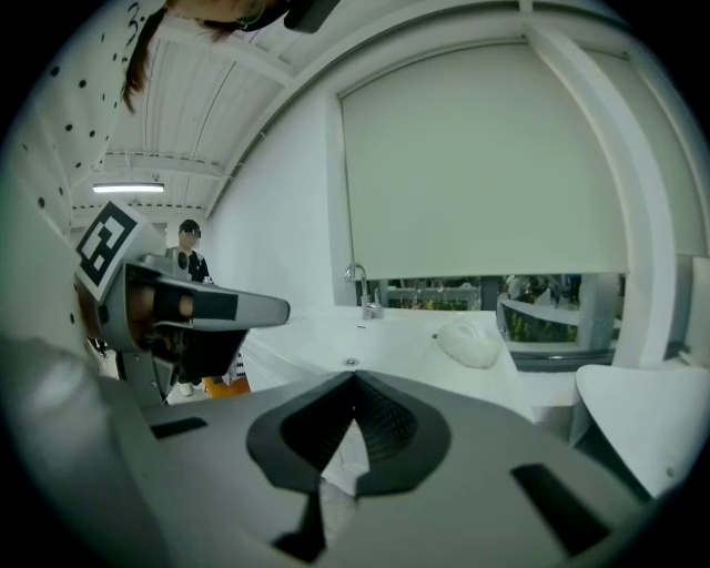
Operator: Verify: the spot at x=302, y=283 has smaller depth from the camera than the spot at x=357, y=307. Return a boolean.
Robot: false
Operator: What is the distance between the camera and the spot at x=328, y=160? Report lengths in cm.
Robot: From where the picture was taken, the spot at x=328, y=160 is about 91.7 cm away.
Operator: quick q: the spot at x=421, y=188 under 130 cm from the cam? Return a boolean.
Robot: true
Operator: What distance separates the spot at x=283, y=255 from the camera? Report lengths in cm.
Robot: The spot at x=283, y=255 has a depth from the camera of 120.4 cm.
